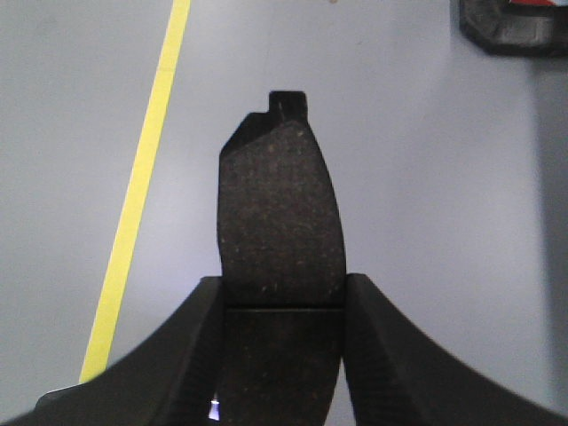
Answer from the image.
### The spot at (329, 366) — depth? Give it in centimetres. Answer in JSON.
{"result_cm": 12.9}

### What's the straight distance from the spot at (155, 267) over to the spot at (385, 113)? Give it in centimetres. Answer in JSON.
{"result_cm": 72.8}

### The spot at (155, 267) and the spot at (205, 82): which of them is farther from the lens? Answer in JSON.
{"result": "spot at (205, 82)"}

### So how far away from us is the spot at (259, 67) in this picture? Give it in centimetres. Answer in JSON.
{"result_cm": 127.6}

